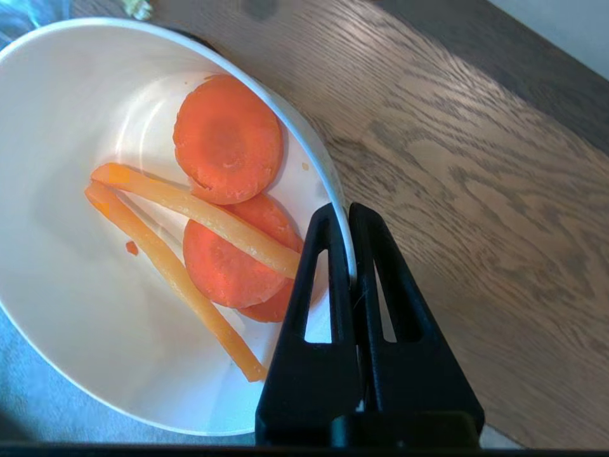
How much is the distance from the dish near (45, 191) to the scraps near (210, 222)? Use a full sentence.

Taking depth into account, the dish near (45, 191) and the scraps near (210, 222) are 59mm apart.

How far into the scene is the scraps near (210, 222), counting from the camera? Tell me briefly.

The scraps near (210, 222) are at a depth of 134mm.

Which lies at a shorter distance from the camera: the spot at pixel (155, 284) or the dish near (45, 191)? Use a full sentence.

In this photo, of the spot at pixel (155, 284) and the dish near (45, 191), the one closer to the camera is the dish near (45, 191).

i need the depth for the spot at pixel (33, 427)
Tell me briefly.

The spot at pixel (33, 427) is at a depth of 867mm.

please estimate depth for the spot at pixel (219, 407)
Use a full sentence.

The spot at pixel (219, 407) lies at roughly 138mm from the camera.

Please report the distance between the lens and the spot at pixel (372, 195). Answer in a sentence.

The distance between the camera and the spot at pixel (372, 195) comes out to 568mm.

I'm trying to tell which is farther from the camera, the spot at pixel (231, 251) or the spot at pixel (578, 124). Use a full sentence.

Comparing how far the spot at pixel (231, 251) and the spot at pixel (578, 124) are from the camera, the farther is the spot at pixel (578, 124).

